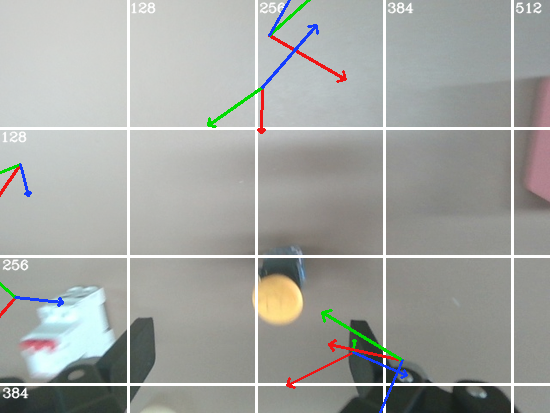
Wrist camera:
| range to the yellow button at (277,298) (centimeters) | 25.5 |
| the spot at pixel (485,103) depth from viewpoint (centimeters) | 27.7 |
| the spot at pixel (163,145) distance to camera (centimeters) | 31.5 |
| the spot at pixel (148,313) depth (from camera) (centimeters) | 36.4 |
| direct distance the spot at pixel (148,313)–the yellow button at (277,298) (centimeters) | 18.5 |
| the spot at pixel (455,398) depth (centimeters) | 9.6 |
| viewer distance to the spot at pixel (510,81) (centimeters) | 27.1 |
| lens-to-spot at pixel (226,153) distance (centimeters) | 31.1 |
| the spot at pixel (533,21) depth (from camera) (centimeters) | 26.0 |
